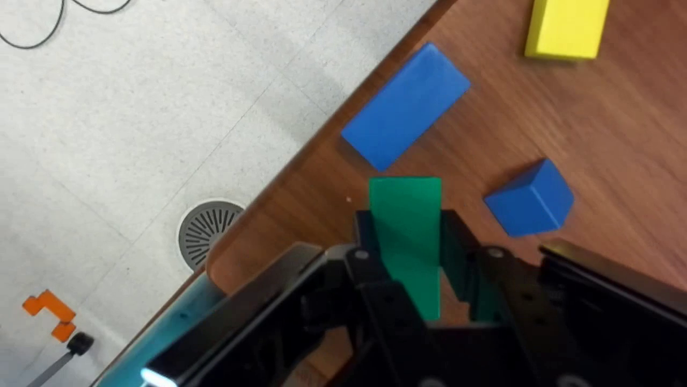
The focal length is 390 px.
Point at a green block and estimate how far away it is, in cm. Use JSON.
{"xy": [404, 196], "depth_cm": 15.6}
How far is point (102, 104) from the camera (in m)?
0.98
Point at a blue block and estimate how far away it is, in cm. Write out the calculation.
Position in the image: (428, 85)
Opposite edges: (360, 152), (450, 62)
Span in pixels = sqrt((450 - 360)**2 + (152 - 62)**2) = 127 px
Real span ~ 5.8 cm
Distance from the camera = focal length * real span / span in pixels = 390 * 5.8 / 127 = 17.8 cm
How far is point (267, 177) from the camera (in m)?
1.00
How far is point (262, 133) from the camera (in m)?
0.98
